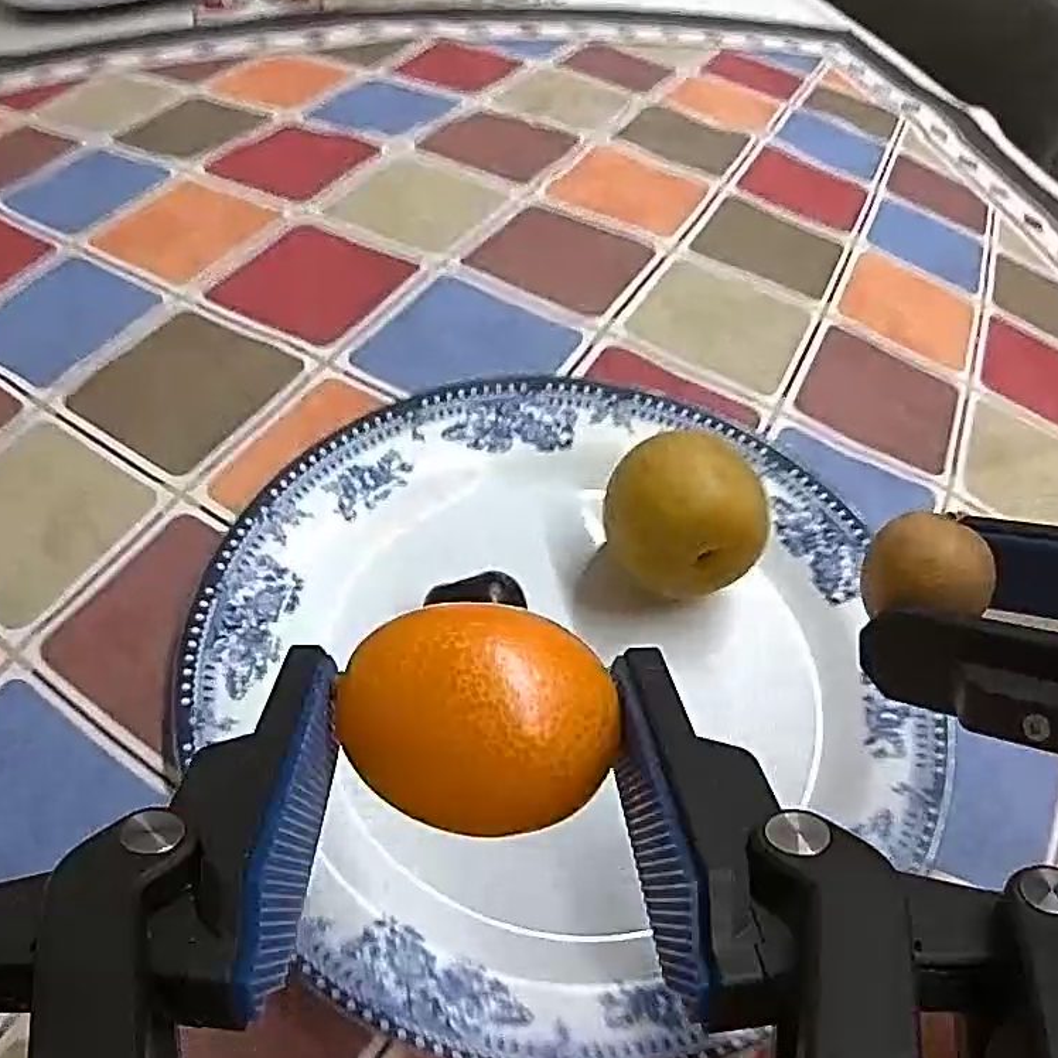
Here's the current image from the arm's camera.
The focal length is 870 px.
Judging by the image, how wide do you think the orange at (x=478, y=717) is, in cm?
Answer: 3.6 cm
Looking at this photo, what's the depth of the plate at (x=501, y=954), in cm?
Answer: 17.9 cm
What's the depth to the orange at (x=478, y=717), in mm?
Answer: 97 mm
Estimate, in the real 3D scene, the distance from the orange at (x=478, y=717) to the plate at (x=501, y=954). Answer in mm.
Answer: 120 mm
